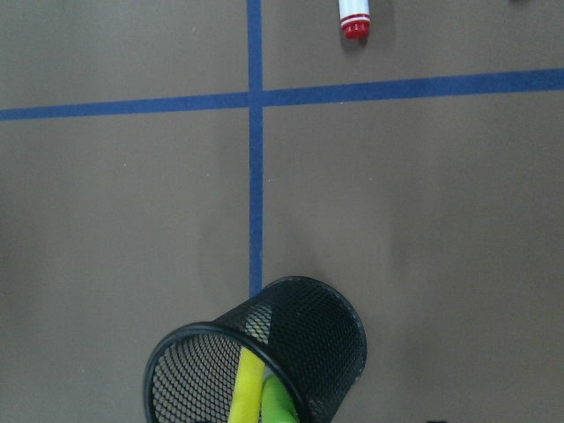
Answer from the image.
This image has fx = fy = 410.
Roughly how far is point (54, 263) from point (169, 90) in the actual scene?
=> Just about 20.1 cm.
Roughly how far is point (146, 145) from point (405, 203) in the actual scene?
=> Just about 19.4 cm.
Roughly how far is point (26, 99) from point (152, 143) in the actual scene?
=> Just about 15.2 cm.
